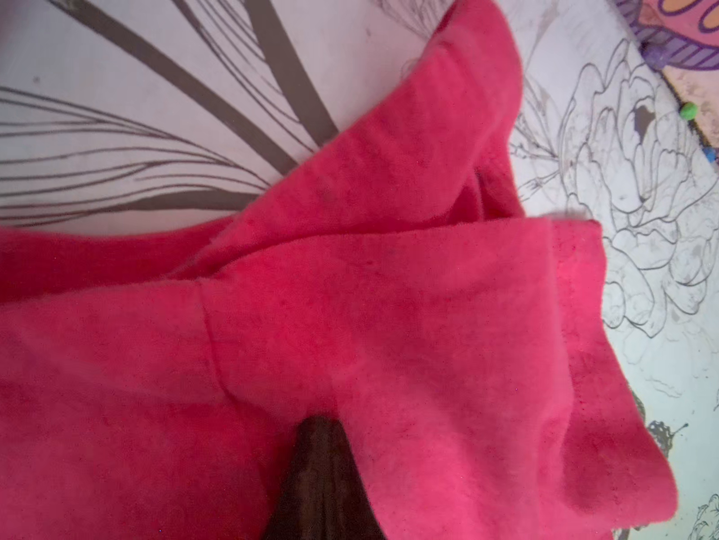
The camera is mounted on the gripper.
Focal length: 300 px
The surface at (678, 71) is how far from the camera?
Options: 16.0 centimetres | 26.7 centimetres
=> 16.0 centimetres
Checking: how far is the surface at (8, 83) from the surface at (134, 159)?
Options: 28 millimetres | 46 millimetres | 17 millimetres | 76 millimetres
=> 28 millimetres
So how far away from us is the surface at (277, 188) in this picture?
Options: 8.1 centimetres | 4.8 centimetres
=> 8.1 centimetres
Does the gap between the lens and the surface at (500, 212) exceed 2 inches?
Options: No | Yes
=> Yes
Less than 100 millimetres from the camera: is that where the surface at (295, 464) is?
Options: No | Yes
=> Yes
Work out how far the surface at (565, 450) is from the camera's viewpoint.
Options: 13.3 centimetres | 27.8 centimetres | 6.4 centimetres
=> 13.3 centimetres
